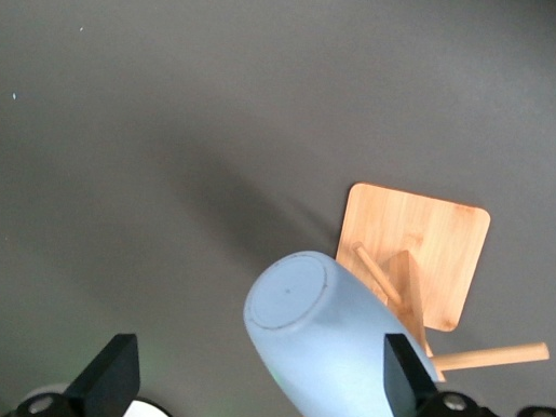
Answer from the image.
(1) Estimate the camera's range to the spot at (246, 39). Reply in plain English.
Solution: That's 19.1 inches.
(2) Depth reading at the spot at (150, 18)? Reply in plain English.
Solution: Looks like 20.0 inches.
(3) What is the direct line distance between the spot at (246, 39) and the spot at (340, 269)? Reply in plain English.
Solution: The distance is about 14.6 inches.
